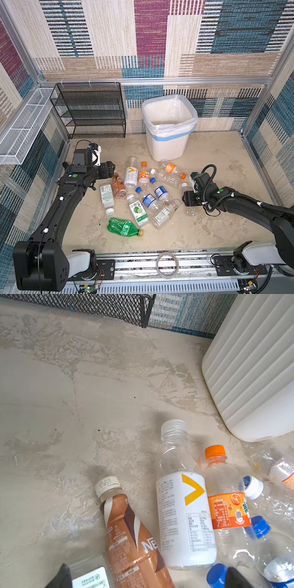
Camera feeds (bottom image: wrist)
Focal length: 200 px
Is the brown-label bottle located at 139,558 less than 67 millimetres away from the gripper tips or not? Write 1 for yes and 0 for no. 0
